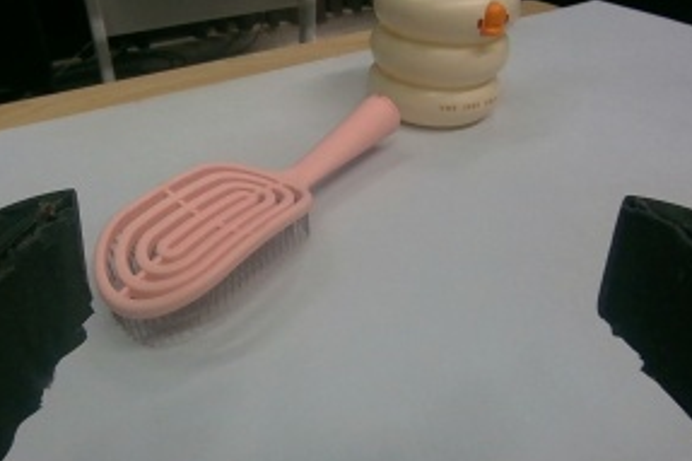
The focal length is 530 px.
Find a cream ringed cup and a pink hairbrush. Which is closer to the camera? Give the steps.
Cream ringed cup: at (447, 37), depth: about 35.0 cm
Pink hairbrush: at (230, 223), depth: about 25.0 cm
Comparison: 25.0 < 35.0
Answer: pink hairbrush
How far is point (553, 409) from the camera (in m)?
0.209
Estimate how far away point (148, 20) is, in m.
1.725
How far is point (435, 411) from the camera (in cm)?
20.8
